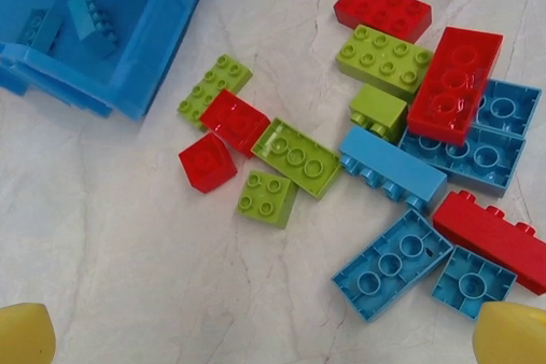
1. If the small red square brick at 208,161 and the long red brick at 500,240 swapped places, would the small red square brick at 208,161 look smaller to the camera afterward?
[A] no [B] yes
[A] no
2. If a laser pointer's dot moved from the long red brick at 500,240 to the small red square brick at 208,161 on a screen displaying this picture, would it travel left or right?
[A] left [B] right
[A] left
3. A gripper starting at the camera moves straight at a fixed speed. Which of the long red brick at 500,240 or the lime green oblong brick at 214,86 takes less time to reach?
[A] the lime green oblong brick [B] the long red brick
[B] the long red brick
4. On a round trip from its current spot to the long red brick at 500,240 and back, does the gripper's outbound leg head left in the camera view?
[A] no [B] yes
[A] no
